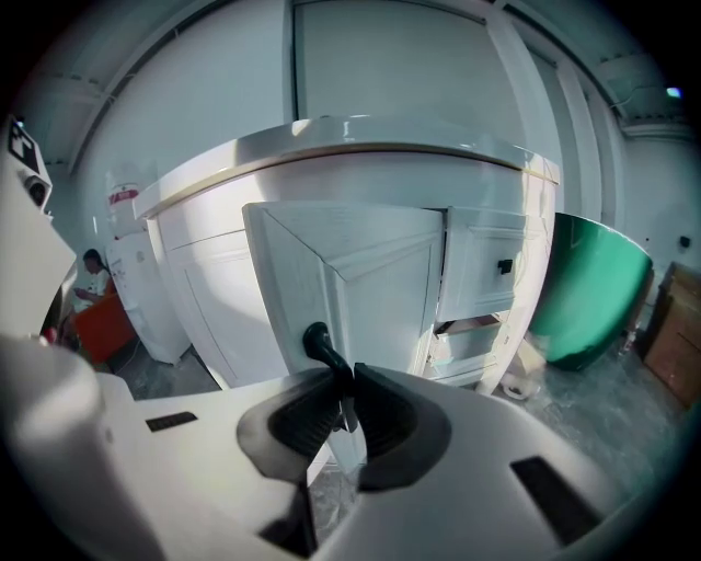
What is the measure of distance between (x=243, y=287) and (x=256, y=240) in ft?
0.873

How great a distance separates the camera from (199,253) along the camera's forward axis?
256 millimetres

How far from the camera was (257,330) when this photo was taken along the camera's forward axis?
0.324 metres

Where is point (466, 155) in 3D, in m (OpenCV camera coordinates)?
(0.187, -0.206, 0.198)

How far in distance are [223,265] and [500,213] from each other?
521 mm

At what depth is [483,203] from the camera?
8.92 inches

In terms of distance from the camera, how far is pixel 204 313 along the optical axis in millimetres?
313

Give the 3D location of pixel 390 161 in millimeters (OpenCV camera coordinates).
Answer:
(58, -178, 211)

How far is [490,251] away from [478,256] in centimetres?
2.9

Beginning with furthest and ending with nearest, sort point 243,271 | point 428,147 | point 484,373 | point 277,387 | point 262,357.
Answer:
point 484,373 > point 262,357 > point 243,271 > point 428,147 > point 277,387

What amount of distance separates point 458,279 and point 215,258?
0.459 metres

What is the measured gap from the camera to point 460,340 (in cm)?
36.0

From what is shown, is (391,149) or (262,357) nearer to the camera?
(391,149)

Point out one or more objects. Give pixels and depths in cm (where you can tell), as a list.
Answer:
- green tub (592,285)
- drawer (472,329): 34.3 cm

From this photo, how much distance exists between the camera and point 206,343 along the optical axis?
1.116 ft

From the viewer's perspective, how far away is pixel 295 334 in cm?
9.6

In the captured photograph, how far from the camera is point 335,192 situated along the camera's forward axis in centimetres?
22.8

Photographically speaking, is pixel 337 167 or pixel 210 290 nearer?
pixel 337 167
